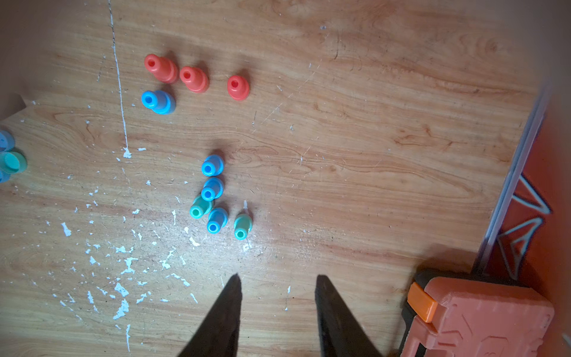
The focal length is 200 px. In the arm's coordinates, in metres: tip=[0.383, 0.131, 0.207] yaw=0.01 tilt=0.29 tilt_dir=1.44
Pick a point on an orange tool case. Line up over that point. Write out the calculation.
Orange tool case: pixel (479, 318)
Spot straight below the gripper: (275, 187)
Gap right in the image ≈ 0.282 m
Gap up in the image ≈ -0.165 m
Image right, in the arm's axes = (cos(yaw), sin(yaw)) = (cos(0.01), sin(0.01)) = (1.000, 0.010)
Image up, in the arm's axes = (-sin(yaw), cos(yaw)) = (-0.010, 1.000)
Move = gap right × image right + gap up × image up = 0.282 × (1.000, 0.010) + (-0.165) × (-0.010, 1.000) = (0.284, -0.162) m
Goal = tip + move = (0.383, 0.131) + (0.284, -0.162) = (0.667, -0.031) m
Length of the move = √(0.284² + (-0.162)²) = 0.327 m
Already lined up (within 0.02 m)? 0.327 ≥ 0.02, so no
